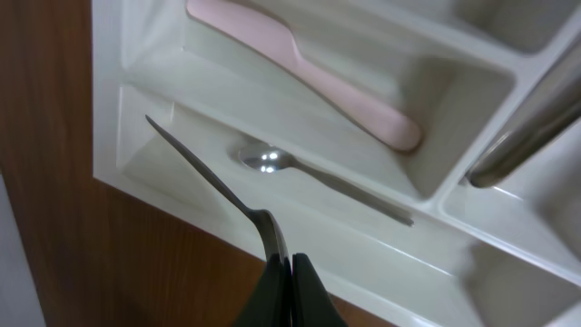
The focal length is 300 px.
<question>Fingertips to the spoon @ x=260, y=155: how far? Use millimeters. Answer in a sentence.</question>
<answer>The straight-line distance between the gripper tips and the spoon @ x=260, y=155 is 138 mm.</answer>
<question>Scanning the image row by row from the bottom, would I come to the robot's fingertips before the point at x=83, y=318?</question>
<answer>No.</answer>
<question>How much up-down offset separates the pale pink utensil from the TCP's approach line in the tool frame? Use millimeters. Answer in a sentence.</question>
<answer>Relative to where the jaws point in the wrist view, the pale pink utensil is 73 mm up.</answer>
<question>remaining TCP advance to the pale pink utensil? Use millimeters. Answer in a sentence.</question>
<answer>The forward offset of the pale pink utensil from the gripper's fingertips along the tool axis is 143 mm.</answer>
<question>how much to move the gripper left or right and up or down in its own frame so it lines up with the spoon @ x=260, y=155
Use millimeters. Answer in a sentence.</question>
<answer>Aligning the claw with the spoon @ x=260, y=155 in the gripper's own frame takes 23 mm left and 21 mm down.</answer>
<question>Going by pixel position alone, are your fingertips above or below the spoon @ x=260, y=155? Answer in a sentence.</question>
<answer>The fingertips appear below the spoon @ x=260, y=155 in the 2D image.</answer>
